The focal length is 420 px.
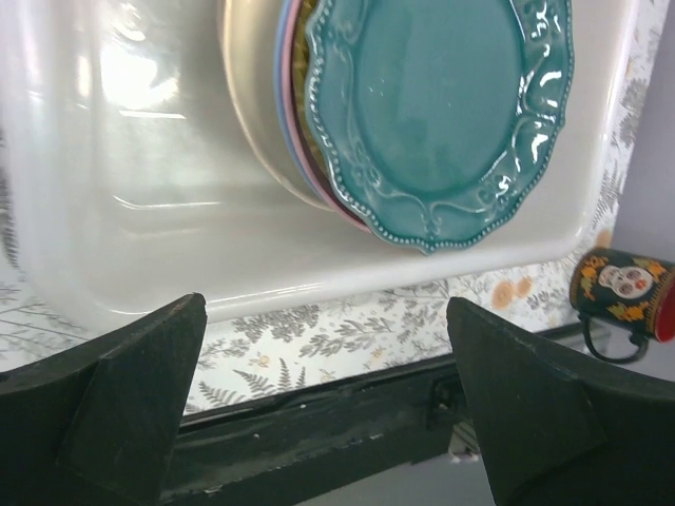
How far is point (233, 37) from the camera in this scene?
22.0cm

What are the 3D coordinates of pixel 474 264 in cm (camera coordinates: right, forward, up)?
(10.0, 28.4, -0.5)

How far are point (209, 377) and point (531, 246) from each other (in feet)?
0.919

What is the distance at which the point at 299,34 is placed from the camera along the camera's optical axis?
205mm

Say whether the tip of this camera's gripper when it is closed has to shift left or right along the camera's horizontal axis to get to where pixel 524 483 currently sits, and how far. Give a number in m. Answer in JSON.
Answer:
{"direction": "right", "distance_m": 0.045}

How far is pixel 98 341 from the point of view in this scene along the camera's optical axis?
0.328 ft

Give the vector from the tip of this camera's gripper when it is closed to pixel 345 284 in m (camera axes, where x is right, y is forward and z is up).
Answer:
(0.011, 0.086, 0.003)

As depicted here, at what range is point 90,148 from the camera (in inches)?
10.40

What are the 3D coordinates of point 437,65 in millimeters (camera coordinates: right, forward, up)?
(64, 244, 113)

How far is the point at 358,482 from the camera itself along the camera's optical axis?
18.58 inches

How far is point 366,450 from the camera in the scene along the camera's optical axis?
0.465 meters

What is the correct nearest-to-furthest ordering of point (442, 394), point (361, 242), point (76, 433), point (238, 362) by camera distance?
1. point (76, 433)
2. point (361, 242)
3. point (238, 362)
4. point (442, 394)

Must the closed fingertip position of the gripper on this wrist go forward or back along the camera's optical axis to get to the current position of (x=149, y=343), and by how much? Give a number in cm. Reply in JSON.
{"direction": "back", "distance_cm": 4.4}

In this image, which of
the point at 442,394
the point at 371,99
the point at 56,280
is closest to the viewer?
the point at 56,280

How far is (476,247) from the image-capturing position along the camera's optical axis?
289 millimetres

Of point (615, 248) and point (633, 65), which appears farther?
point (615, 248)

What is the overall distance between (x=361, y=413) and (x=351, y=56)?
0.361 metres

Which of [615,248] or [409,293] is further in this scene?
[615,248]

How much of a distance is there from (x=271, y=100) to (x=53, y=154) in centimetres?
12.2

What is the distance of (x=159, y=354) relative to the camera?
0.111m

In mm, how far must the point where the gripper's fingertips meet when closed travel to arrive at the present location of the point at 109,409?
79

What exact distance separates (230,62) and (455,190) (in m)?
0.158

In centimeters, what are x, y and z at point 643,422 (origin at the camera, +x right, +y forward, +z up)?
(4.4, 5.7, -2.3)

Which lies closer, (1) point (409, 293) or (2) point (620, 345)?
(1) point (409, 293)

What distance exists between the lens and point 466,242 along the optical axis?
0.277 m

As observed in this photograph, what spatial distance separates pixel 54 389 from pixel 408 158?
0.220m

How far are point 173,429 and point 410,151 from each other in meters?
0.197
